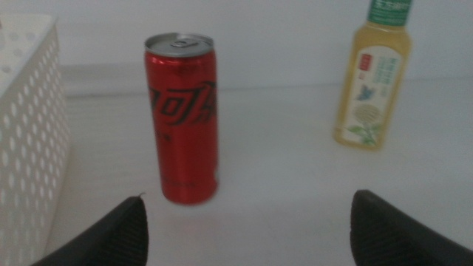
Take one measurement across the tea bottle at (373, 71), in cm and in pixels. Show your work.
Real size ≈ 5.7 cm
Edges: (349, 66), (402, 77)
Size in pixels = √((402 - 349)² + (77 - 66)²) = 54 px
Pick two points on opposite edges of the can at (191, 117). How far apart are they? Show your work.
Real size ≈ 5.1 cm
Edges: (153, 119), (217, 117)
Size in pixels = √((217 - 153)² + (119 - 117)²) = 64 px
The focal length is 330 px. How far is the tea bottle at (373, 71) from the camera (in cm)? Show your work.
Depth = focal length × real size / size in pixels = 330 × 5.7 / 54 = 34.8 cm
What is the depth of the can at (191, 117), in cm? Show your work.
Depth = focal length × real size / size in pixels = 330 × 5.1 / 64 = 26.3 cm
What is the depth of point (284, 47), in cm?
52.9
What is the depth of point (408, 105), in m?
0.53
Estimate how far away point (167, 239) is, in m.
0.29
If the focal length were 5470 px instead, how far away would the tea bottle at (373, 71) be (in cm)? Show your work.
Depth = focal length × real size / size in pixels = 5470 × 5.7 / 54 = 577.4 cm
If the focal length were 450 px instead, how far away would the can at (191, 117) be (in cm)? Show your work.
Depth = focal length × real size / size in pixels = 450 × 5.1 / 64 = 35.9 cm
